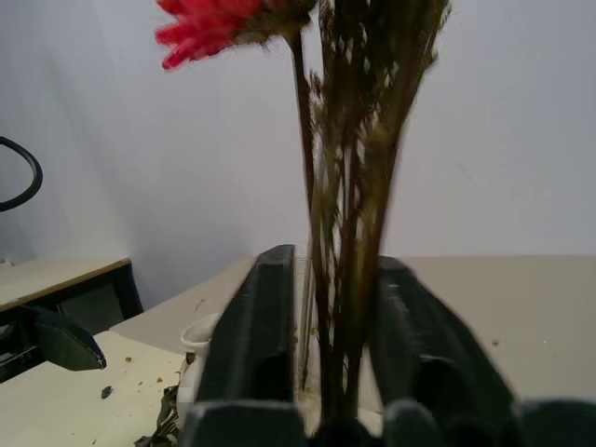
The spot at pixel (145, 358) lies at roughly 21.4 inches from the camera.
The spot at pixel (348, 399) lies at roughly 3.6 inches from the camera.
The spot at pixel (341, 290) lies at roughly 3.2 inches from the camera.
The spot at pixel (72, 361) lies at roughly 7.3 inches from the camera.
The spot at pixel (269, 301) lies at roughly 2.7 inches from the camera.
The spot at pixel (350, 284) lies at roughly 3.2 inches from the camera.
